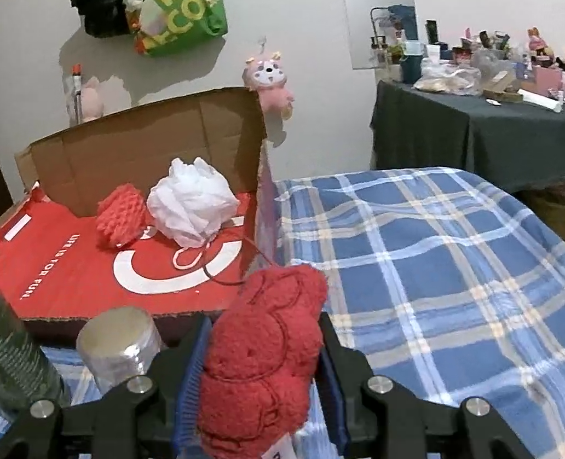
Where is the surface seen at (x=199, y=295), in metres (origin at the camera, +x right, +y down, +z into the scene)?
(-0.068, 0.054, 0.265)

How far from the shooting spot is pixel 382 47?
1109 millimetres

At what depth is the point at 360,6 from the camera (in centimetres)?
104.5

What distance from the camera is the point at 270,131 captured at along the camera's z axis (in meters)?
1.28

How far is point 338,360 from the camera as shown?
0.09m

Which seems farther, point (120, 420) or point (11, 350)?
point (11, 350)

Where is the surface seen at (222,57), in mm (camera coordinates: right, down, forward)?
(-217, -648, 1130)

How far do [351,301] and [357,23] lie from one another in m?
1.20

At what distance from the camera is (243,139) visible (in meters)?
0.40

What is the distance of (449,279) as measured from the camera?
24.4 cm

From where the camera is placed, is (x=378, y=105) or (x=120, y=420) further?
(x=378, y=105)

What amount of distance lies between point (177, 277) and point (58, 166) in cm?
28.9

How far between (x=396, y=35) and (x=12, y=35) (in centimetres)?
166.3

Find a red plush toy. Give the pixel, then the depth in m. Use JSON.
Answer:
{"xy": [265, 360], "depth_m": 0.088}

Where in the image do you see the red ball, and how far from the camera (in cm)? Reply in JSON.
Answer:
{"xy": [119, 213], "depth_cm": 33.1}

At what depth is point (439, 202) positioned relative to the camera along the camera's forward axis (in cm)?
34.8

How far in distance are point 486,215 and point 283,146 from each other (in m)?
1.08

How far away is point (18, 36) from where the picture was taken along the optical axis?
0.96 meters

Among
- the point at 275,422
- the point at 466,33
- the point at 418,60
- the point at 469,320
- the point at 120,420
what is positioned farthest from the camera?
the point at 466,33
